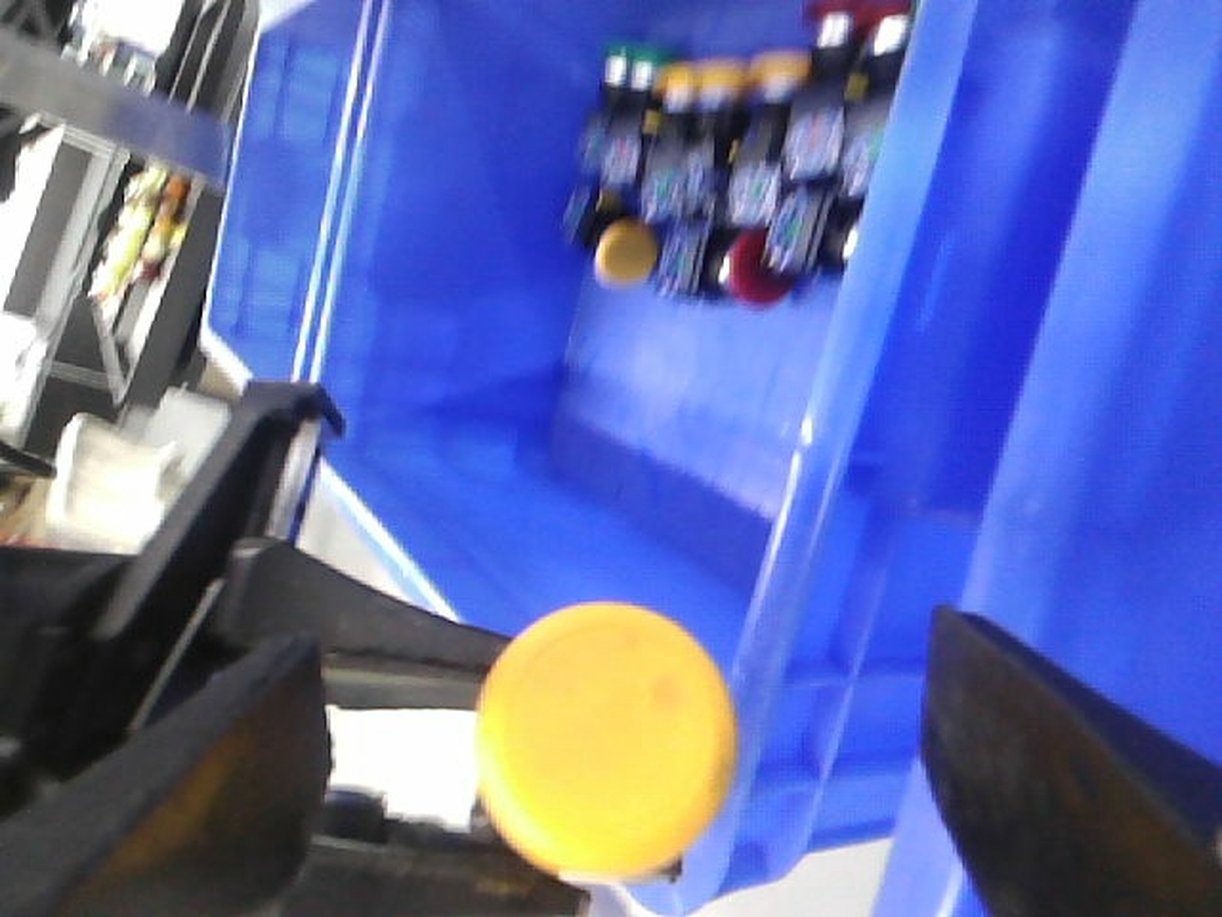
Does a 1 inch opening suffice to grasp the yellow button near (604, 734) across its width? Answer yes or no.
no
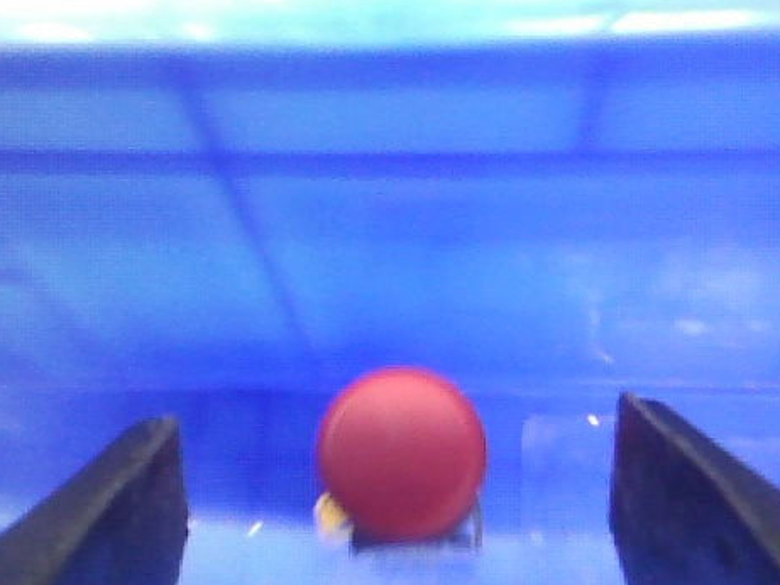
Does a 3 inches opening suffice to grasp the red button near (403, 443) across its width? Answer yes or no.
yes
